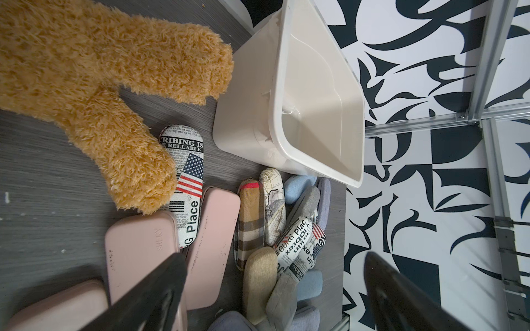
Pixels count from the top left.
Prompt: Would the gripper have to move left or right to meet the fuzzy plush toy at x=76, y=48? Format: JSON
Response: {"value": "left"}

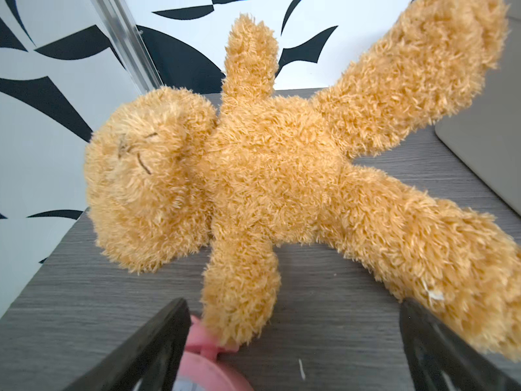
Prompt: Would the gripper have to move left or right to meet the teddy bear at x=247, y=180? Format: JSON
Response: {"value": "left"}

